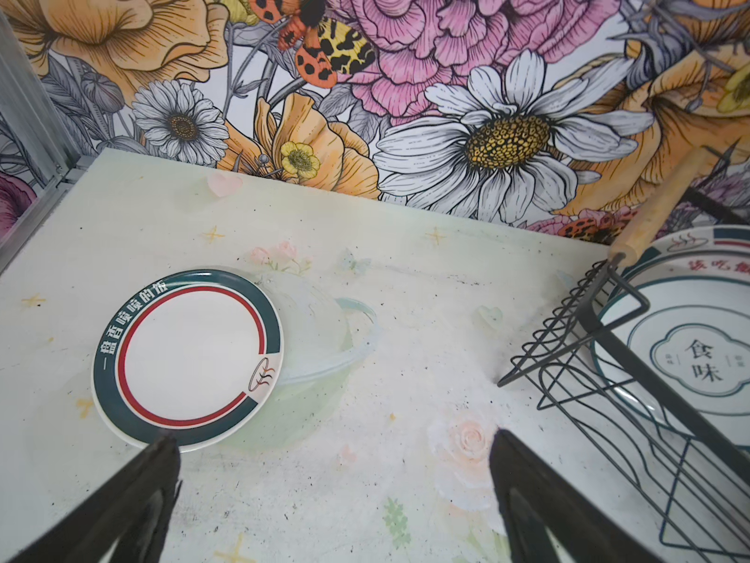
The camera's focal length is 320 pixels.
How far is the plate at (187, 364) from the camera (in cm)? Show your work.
Physical size ≈ 17.6 cm
Edge pixels: (97, 347), (279, 370)
Apparent size = √((279 − 97)² + (370 − 347)²) = 183 px
Depth = focal length × physical size / apparent size = 320 × 17.6 / 183 = 30.8 cm
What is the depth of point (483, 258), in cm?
48.4
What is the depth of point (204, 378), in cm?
32.2
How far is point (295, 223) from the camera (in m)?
0.461
